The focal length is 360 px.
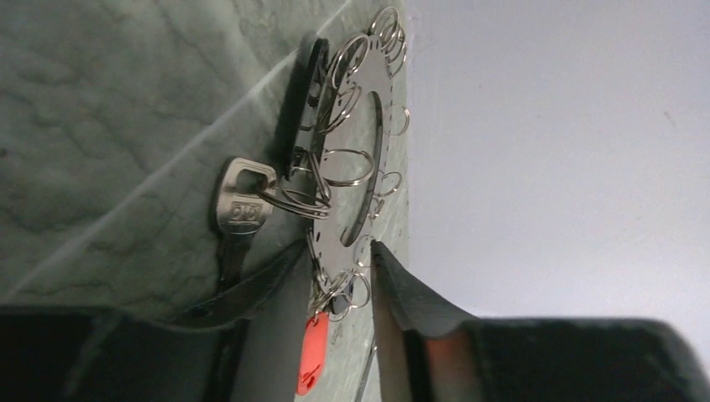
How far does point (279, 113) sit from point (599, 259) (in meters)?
0.580

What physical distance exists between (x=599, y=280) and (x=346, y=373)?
1.655ft

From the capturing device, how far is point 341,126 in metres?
0.152

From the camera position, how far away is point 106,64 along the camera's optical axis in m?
0.054

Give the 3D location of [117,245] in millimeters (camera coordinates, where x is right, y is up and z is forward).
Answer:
(-42, -7, 63)

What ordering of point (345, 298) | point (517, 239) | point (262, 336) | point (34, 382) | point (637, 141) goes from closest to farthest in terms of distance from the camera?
point (34, 382)
point (262, 336)
point (345, 298)
point (637, 141)
point (517, 239)

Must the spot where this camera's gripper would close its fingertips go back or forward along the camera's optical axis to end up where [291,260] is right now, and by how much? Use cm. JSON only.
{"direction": "back", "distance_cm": 3.5}

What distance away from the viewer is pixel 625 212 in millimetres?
400

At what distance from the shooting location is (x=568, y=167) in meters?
0.358

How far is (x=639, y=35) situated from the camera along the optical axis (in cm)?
22.1

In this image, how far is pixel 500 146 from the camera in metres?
0.361

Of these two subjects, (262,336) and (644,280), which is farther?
(644,280)

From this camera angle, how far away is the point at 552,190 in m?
0.405

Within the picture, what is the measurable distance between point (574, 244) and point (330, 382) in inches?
16.62

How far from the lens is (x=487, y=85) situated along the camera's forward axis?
0.963ft

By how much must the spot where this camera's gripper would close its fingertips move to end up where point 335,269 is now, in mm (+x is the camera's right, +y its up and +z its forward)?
(-3, -15, 30)

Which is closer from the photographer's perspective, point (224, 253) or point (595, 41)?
point (224, 253)

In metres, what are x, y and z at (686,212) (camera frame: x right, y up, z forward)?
(0.343, -0.009, 0.369)

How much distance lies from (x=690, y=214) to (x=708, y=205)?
0.083ft

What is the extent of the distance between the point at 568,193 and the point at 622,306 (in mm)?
417

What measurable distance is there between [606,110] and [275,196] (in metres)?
0.290

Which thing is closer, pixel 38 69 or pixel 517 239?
pixel 38 69

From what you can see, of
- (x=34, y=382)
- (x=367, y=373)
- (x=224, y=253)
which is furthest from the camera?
(x=367, y=373)

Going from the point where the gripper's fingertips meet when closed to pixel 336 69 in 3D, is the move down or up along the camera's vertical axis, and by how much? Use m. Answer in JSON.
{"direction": "up", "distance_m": 0.066}

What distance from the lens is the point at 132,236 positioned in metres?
0.066

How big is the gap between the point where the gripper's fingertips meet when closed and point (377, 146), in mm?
106

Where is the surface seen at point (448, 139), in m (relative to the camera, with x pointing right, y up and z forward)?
(0.098, 0.066, 0.374)
